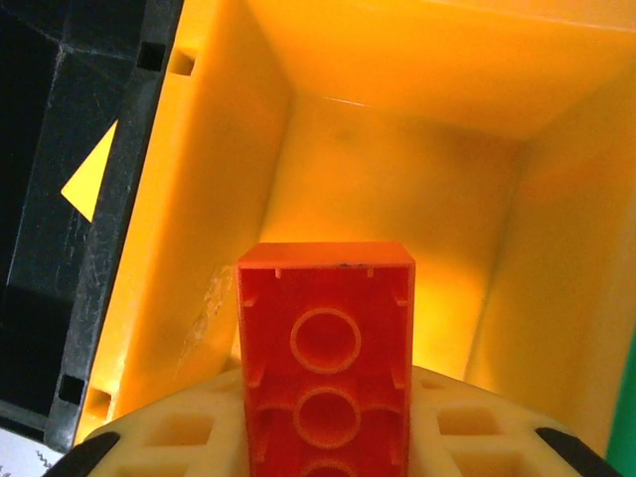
* **the open yellow-orange bin at (397, 149) lateral side vs the fingertips:** right
* **fingertip-to-red-orange brick at (326, 368) distance (cm):** 3.1
* **vertical aim offset for the open yellow-orange bin at (397, 149), gripper frame (cm; count down as positive):** -3.7
